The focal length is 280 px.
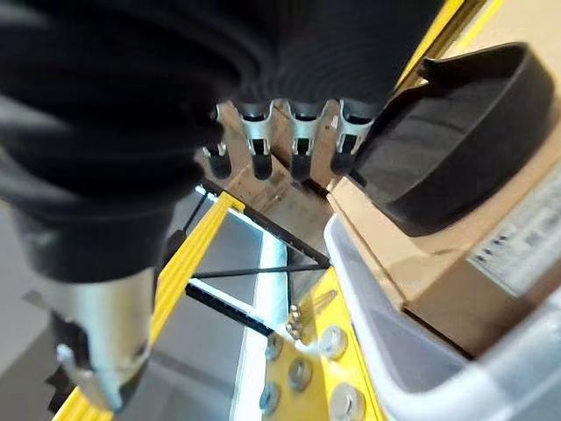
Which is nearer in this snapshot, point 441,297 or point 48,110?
point 48,110

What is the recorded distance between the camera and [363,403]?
58.8cm

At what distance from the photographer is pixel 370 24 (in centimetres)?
9.9

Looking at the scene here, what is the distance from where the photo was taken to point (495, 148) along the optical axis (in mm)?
190

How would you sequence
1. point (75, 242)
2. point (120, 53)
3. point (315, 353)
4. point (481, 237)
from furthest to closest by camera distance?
point (315, 353)
point (481, 237)
point (75, 242)
point (120, 53)

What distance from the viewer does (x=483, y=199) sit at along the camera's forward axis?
205mm

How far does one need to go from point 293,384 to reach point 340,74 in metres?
0.885

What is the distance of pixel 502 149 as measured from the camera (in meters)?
0.190

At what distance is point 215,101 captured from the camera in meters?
0.092

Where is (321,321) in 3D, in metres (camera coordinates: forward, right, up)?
(0.876, 0.164, -0.311)

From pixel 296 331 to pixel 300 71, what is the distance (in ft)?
3.160

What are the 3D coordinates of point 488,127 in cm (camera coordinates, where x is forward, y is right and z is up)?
(18.7, 14.8, 6.4)

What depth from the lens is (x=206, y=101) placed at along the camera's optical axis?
9.0 centimetres

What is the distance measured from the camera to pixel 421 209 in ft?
0.732

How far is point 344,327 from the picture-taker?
77.9 cm

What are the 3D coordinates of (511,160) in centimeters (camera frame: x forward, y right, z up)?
(19.2, 16.7, 4.3)

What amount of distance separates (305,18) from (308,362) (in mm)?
874

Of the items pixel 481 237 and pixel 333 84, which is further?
pixel 481 237

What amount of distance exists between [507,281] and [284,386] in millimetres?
813

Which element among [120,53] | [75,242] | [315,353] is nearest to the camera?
[120,53]

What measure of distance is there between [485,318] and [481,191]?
99 mm

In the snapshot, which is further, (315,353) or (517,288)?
(315,353)

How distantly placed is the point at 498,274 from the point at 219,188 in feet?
2.804
